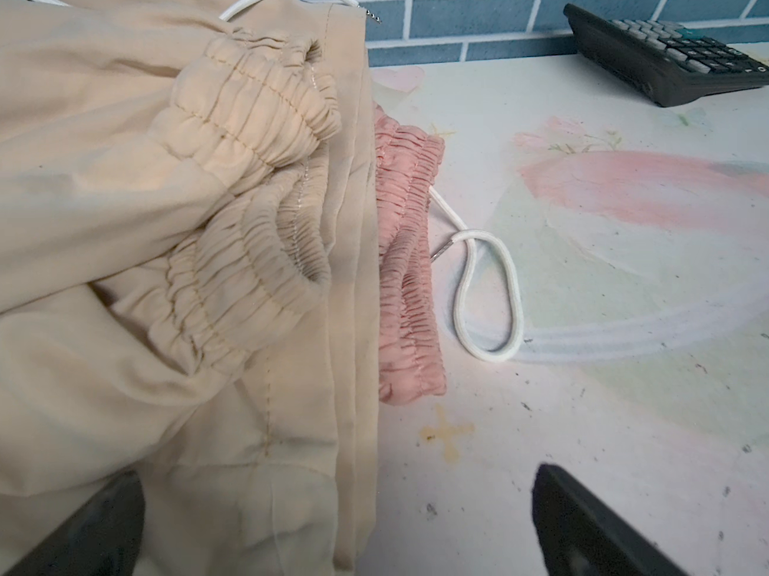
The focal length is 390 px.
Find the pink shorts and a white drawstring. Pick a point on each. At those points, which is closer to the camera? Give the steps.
Pink shorts: at (408, 248), depth ≈ 17.8 cm
White drawstring: at (513, 298), depth ≈ 21.2 cm
Compare the depths: 17.8 < 21.2
Closer: pink shorts
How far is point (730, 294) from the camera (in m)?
0.214
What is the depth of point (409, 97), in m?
0.349
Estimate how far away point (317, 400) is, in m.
0.117
